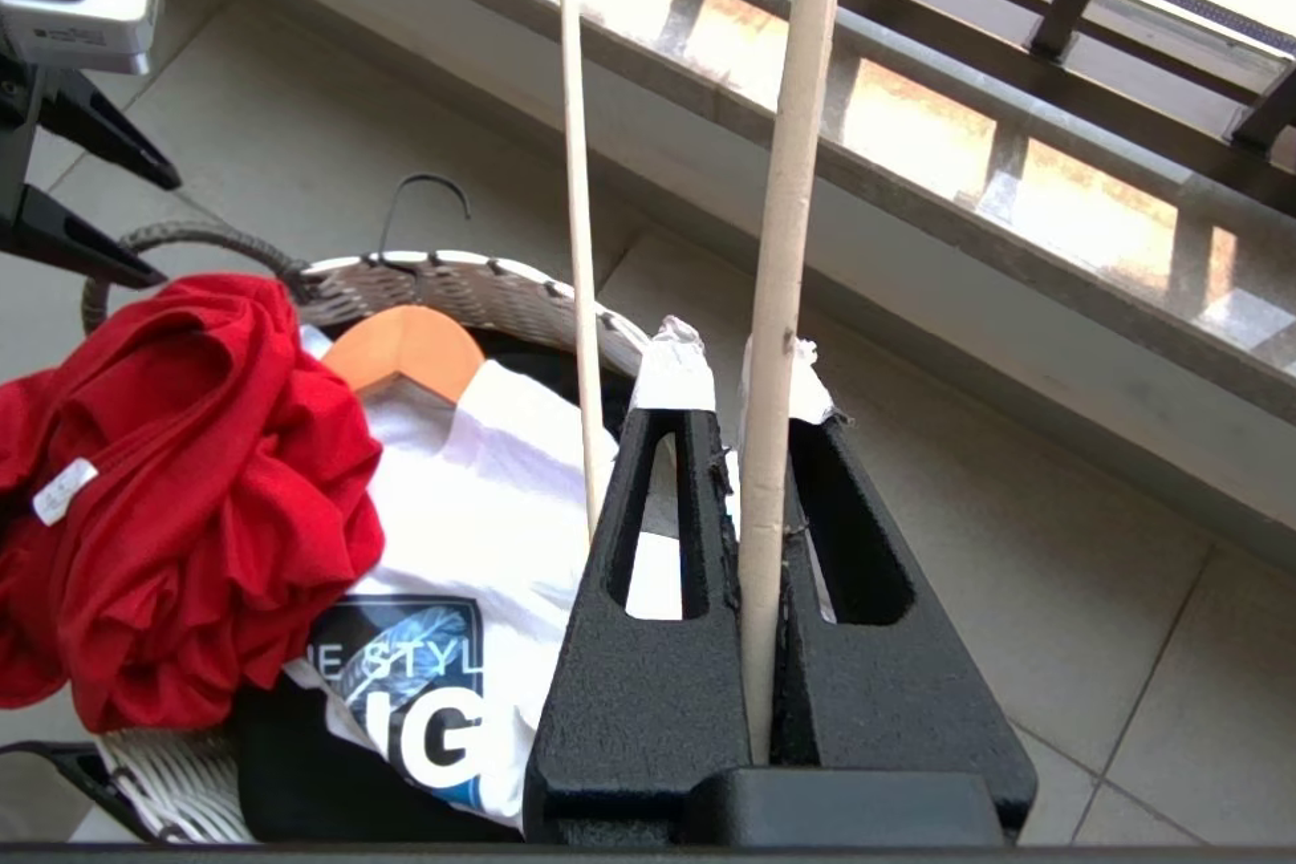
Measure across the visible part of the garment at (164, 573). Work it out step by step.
True size ≈ 19.5 cm
Edges: (20, 380), (246, 681)
Size in the image = √((246 - 20)² + (681 - 380)²) = 376 px
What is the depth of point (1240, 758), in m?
0.674
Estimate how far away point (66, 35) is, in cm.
26.8
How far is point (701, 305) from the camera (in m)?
0.842
